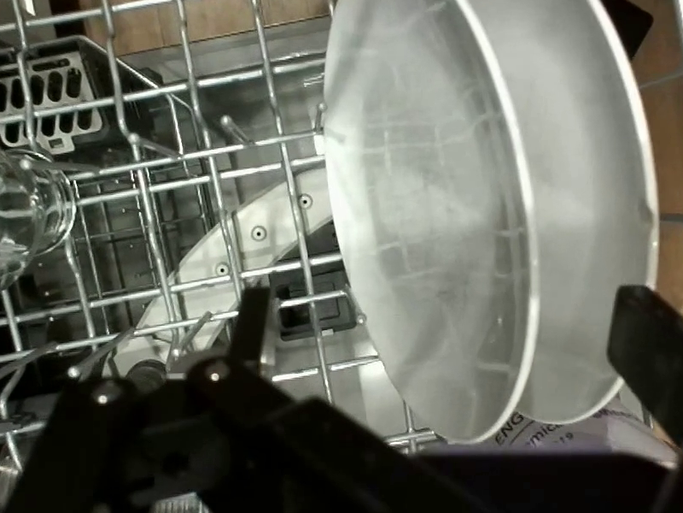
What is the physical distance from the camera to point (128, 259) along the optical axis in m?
0.776

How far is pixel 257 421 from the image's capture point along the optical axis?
0.311ft

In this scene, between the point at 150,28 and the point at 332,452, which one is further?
the point at 150,28

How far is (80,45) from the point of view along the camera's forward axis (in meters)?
0.518

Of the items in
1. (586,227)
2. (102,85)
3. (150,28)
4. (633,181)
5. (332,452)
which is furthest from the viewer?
(150,28)

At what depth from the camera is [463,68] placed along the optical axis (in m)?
0.208

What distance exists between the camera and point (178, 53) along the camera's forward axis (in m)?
0.721

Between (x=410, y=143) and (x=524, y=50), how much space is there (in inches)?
2.71

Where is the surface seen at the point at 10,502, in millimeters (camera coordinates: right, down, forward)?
(-44, 32, 82)

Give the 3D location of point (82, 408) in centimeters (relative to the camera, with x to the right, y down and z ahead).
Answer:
(-4.2, 2.5, 10.1)

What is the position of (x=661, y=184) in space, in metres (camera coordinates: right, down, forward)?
(0.485, -0.110, 0.960)

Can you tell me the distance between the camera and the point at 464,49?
0.198 metres

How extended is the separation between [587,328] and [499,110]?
0.085 meters

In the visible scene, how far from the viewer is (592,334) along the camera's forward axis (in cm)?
21.0

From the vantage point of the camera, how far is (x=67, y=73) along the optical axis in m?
0.519

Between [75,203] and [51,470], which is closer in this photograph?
[51,470]

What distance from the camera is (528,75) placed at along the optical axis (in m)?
0.214

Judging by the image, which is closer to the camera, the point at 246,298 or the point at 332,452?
the point at 332,452

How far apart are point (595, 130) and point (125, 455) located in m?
0.162

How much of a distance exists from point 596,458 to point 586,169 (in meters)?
0.125

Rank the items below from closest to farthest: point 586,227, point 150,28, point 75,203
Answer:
1. point 586,227
2. point 75,203
3. point 150,28

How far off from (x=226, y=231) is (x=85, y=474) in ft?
0.888

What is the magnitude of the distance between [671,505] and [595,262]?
13.8cm
